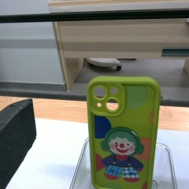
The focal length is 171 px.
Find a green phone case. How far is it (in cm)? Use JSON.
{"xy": [122, 131], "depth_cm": 19.0}
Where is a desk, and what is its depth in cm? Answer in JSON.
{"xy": [152, 35], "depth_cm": 120.9}
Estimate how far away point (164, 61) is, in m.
2.05
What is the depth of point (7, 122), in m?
0.07
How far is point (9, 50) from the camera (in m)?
1.47
